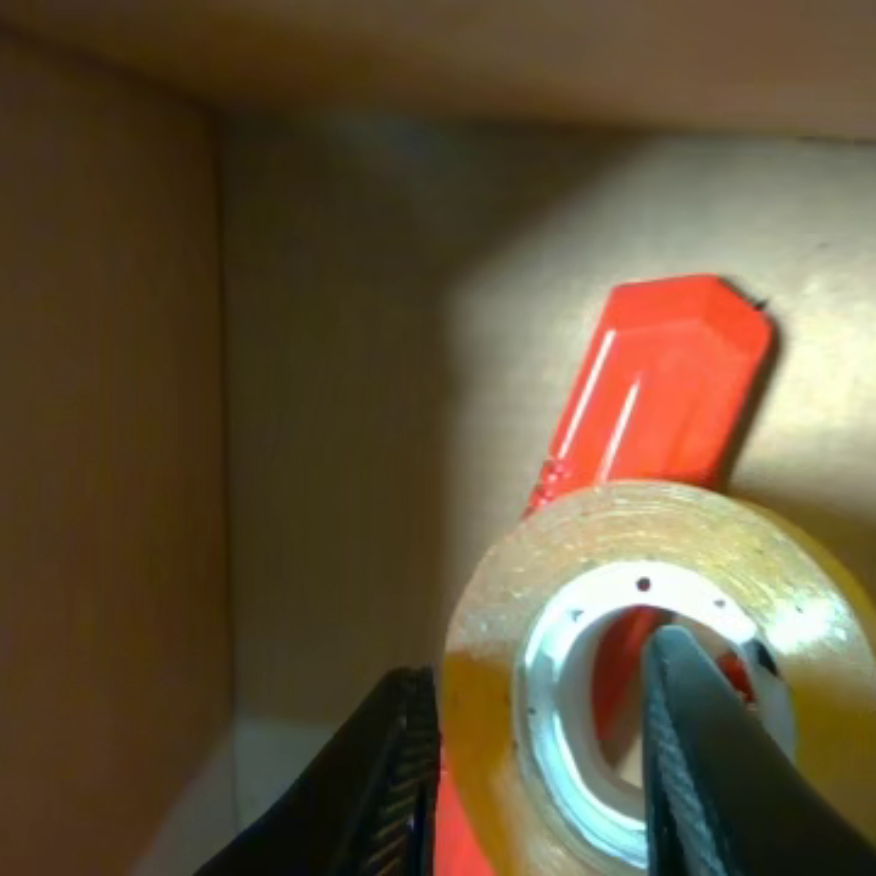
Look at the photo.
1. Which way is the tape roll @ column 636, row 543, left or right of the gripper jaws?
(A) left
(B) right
(B) right
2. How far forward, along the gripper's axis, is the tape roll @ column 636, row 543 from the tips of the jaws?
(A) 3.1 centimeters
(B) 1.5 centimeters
(B) 1.5 centimeters
